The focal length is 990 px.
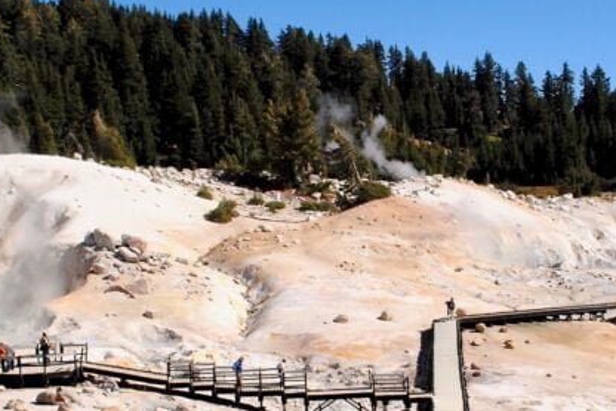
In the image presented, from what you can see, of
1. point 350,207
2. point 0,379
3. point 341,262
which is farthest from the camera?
point 350,207

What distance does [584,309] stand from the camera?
1908 inches

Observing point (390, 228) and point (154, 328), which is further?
point (390, 228)

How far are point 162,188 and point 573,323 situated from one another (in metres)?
32.1

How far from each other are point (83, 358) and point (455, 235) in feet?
113

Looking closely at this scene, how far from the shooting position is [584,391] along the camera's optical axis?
3717 cm

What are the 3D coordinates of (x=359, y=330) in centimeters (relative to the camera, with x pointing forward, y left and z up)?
(4397, -231, -563)

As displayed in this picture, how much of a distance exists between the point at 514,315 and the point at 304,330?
10518mm

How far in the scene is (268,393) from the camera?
3312cm

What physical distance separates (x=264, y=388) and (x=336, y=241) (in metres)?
24.1

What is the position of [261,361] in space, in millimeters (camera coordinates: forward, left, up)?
(39472, 1843, -6280)

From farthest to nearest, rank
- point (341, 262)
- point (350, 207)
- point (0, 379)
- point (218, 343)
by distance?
point (350, 207), point (341, 262), point (218, 343), point (0, 379)

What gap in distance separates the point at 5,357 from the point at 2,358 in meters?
0.12

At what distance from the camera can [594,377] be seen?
3872 cm

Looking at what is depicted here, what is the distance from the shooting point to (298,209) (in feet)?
241

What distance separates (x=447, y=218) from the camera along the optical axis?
2542 inches

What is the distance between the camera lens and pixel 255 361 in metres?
39.5

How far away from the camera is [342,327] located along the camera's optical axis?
145ft

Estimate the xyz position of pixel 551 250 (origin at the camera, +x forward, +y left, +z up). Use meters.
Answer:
(67.37, -16.91, -3.14)

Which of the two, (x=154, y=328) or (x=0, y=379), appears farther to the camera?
(x=154, y=328)

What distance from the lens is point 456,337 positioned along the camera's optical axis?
4212 centimetres

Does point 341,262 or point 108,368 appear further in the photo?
point 341,262

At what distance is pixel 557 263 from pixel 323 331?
28.3 m
